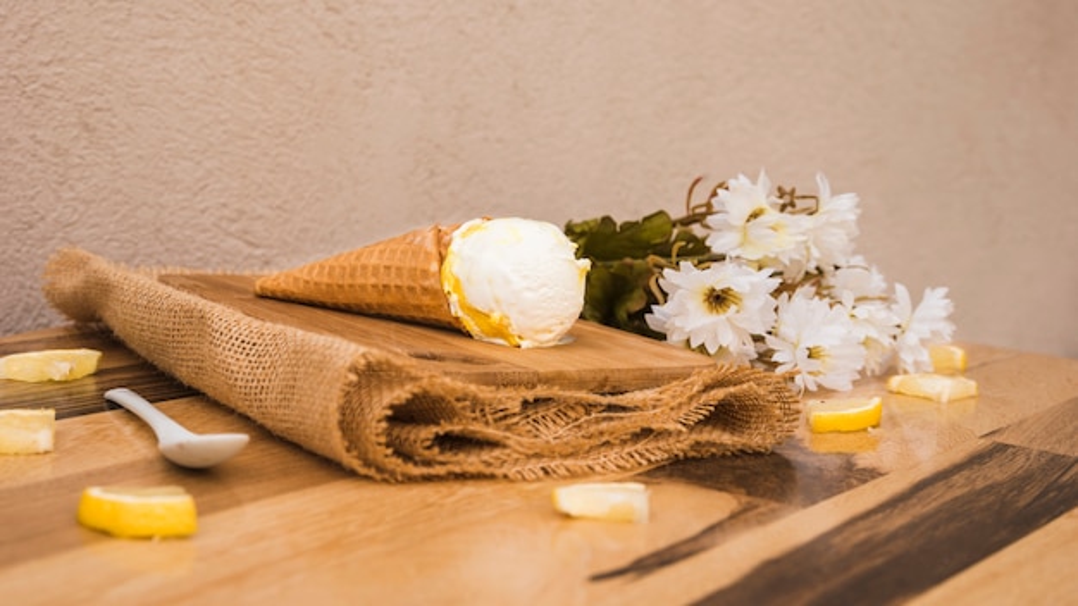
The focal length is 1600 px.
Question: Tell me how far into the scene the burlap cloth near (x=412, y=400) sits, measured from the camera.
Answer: Roughly 68 cm.

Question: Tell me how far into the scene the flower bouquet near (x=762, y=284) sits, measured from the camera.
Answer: Roughly 88 cm.

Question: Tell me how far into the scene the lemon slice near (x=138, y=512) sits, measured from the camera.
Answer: Roughly 59 cm.

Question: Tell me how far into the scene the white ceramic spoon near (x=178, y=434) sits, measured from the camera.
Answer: Roughly 68 cm.

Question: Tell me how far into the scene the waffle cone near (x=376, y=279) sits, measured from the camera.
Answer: Roughly 85 cm.

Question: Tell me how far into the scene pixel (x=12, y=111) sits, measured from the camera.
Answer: Roughly 98 cm.

